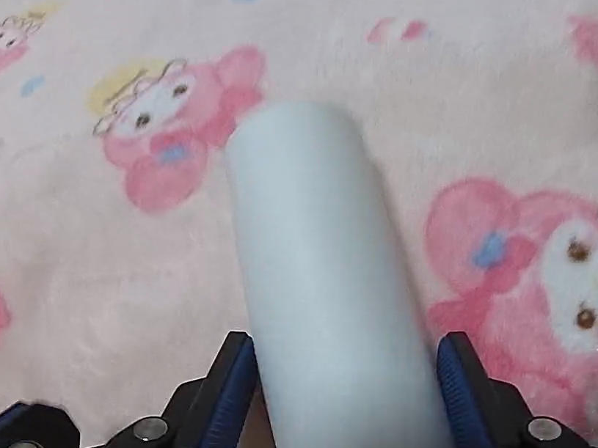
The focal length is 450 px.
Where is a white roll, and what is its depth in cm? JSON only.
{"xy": [345, 360], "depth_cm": 9.5}
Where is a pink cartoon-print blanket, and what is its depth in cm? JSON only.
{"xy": [3, 221], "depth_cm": 15.6}
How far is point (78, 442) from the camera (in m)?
0.094
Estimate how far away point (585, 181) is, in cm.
13.3
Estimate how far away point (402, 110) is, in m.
0.154
